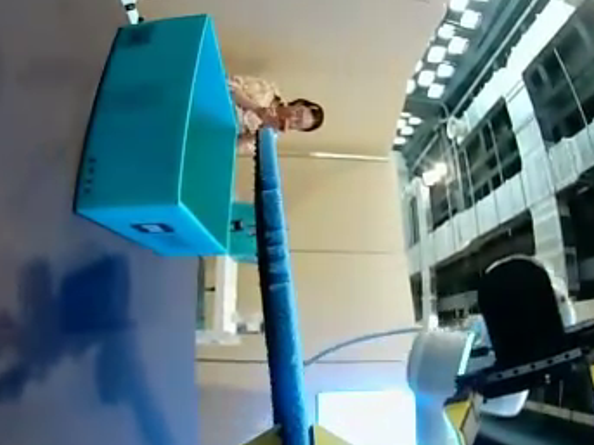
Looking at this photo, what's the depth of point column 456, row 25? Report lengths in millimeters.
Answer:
The distance from the camera to point column 456, row 25 is 4379 mm.
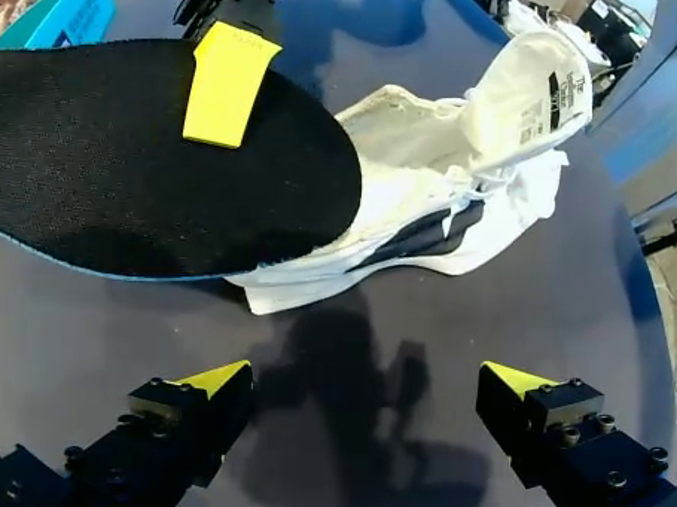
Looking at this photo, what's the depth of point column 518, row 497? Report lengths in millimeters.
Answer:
The distance from the camera to point column 518, row 497 is 181 mm.
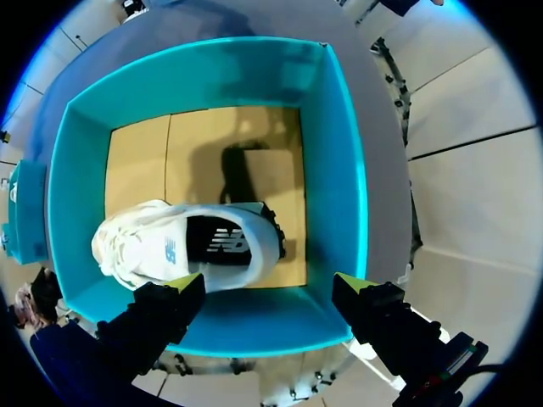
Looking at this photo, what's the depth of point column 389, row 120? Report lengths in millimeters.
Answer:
The distance from the camera to point column 389, row 120 is 284 mm.
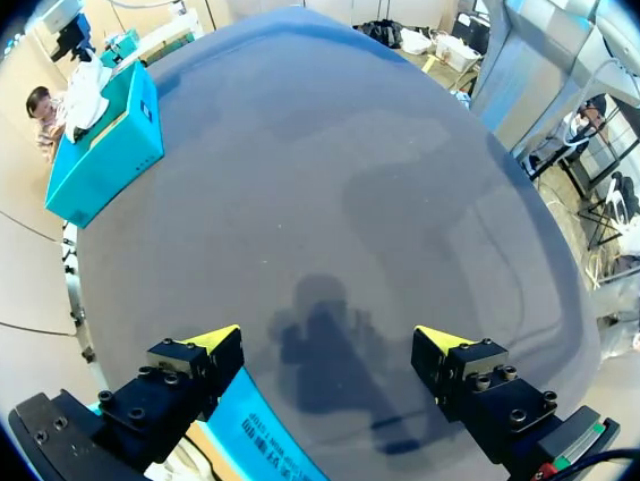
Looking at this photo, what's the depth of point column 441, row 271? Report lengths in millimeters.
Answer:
The distance from the camera to point column 441, row 271 is 314 mm.
